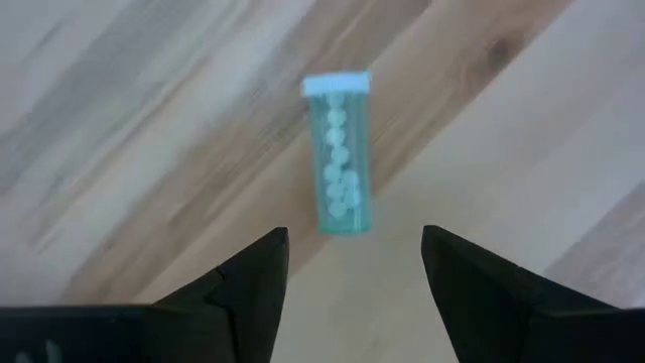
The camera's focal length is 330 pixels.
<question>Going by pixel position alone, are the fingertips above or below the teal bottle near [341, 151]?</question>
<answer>Below.</answer>
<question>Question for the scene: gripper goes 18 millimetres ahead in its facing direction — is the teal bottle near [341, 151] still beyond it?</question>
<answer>Yep.</answer>
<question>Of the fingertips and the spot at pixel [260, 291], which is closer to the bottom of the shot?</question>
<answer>The spot at pixel [260, 291].</answer>
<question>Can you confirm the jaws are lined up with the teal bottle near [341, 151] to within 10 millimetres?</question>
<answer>Nope.</answer>
